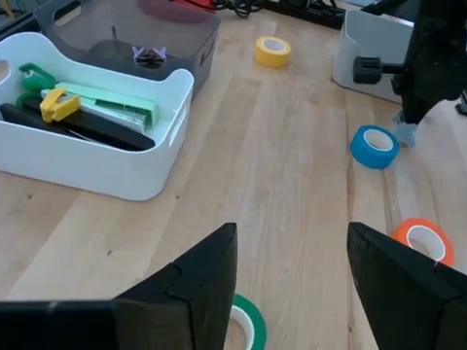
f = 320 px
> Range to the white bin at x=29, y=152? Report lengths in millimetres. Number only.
278
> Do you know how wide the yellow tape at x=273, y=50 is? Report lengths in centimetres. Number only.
5.7
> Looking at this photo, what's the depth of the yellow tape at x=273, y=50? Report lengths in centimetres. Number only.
55.0
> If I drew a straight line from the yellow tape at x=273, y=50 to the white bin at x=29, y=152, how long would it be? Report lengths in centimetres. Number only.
40.8
